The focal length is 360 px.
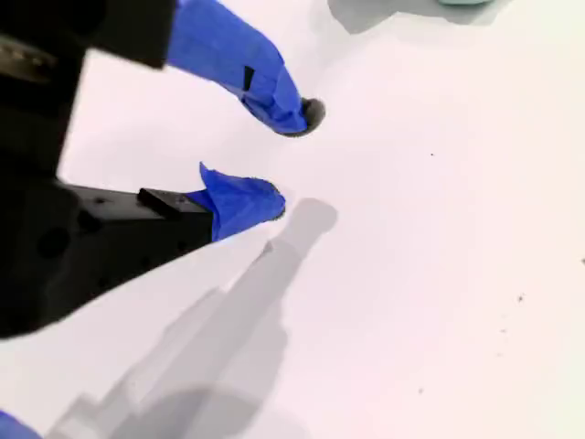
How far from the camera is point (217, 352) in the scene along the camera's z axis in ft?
0.456

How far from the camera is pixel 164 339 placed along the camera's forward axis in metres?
0.149
